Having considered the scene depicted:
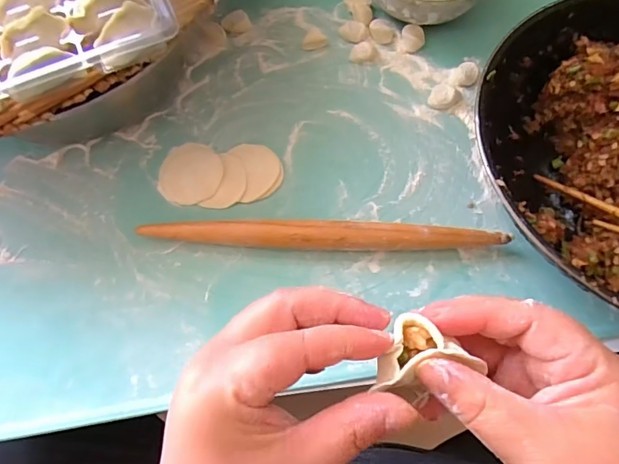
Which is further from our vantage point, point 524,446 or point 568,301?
point 568,301

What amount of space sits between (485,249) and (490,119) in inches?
4.45

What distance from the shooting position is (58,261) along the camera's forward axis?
0.413 meters

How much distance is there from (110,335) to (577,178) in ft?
1.453

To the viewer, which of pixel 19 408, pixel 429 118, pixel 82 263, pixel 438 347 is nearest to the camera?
pixel 438 347

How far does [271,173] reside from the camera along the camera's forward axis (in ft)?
1.428

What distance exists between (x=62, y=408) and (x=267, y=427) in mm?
286

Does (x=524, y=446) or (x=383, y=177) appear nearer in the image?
(x=524, y=446)

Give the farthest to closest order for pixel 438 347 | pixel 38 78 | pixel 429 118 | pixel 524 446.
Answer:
1. pixel 429 118
2. pixel 38 78
3. pixel 438 347
4. pixel 524 446

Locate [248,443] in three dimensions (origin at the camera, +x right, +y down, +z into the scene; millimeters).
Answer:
(-21, 74, 156)

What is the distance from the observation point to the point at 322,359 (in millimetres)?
169

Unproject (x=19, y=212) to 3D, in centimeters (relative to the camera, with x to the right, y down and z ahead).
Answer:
(-28.1, -1.8, 43.0)

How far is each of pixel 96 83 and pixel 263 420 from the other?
0.982ft

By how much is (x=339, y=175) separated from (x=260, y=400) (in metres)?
0.304

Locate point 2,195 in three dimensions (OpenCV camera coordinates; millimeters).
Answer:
(-306, -36, 443)

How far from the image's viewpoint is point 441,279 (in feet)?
1.283

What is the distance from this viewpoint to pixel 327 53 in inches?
19.44

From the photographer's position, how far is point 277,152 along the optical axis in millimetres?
446

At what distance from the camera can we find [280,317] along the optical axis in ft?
0.598

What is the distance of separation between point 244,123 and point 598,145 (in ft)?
1.109

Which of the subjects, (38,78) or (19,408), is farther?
(19,408)

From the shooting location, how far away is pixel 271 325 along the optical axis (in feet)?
0.594

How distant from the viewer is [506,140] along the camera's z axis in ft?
1.374
